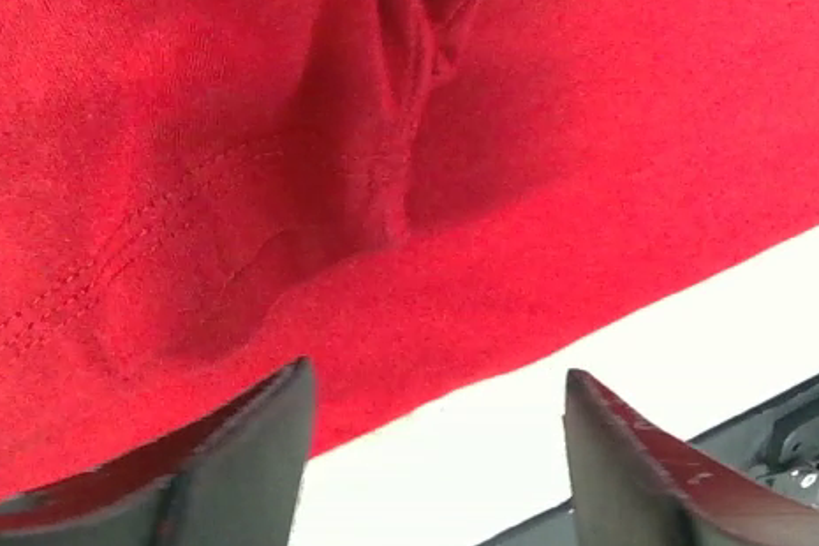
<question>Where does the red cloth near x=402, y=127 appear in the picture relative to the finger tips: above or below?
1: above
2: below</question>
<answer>1</answer>
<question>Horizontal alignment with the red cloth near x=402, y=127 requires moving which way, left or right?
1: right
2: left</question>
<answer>2</answer>
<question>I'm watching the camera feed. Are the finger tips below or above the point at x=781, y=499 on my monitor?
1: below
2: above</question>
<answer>2</answer>
